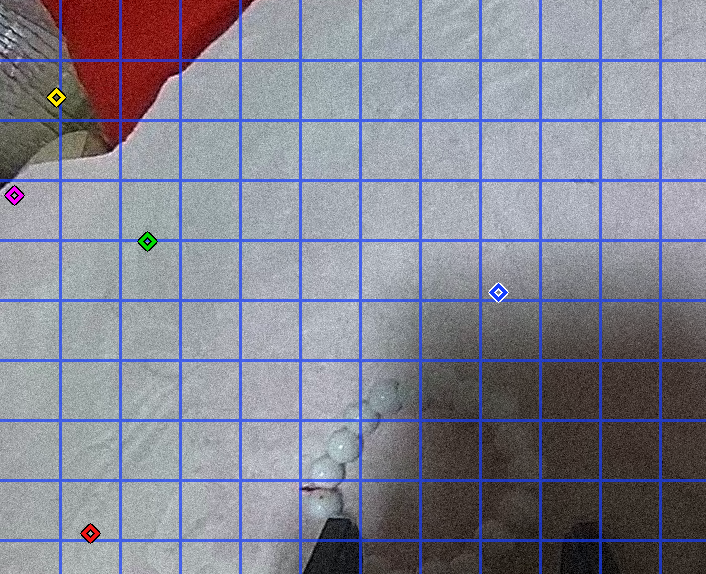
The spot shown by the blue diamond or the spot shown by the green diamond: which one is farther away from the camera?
It's the spot shown by the green diamond.
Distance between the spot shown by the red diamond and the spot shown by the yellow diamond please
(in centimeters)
Close to 91.8 cm.
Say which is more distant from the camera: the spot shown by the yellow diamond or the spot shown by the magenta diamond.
I think the spot shown by the yellow diamond.
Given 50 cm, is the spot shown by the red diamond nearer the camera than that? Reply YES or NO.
YES
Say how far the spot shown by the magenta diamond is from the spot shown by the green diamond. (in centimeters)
roughly 39.6 cm
